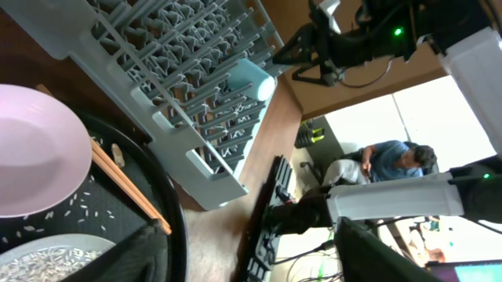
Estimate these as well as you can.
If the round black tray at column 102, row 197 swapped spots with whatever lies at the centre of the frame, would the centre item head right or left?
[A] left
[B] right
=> [A]
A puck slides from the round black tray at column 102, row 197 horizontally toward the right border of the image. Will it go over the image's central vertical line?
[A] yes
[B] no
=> [A]
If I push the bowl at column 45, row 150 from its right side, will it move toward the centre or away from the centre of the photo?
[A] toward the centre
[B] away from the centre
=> [B]
